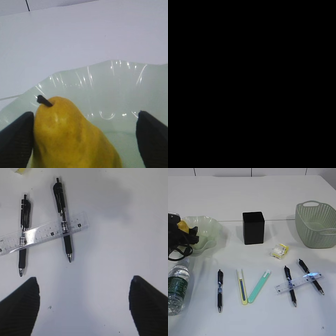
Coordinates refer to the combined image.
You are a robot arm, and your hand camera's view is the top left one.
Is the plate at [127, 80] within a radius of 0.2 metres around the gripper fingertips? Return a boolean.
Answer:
true
